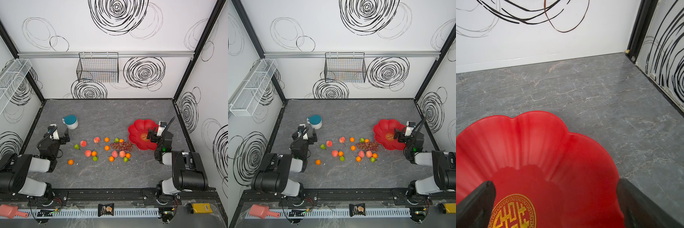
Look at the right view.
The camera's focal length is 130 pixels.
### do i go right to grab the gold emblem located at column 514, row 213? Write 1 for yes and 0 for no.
0

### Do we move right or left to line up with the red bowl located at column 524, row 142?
left

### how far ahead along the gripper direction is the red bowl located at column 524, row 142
9.5 cm

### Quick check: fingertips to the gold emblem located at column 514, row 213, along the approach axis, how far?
2.8 cm

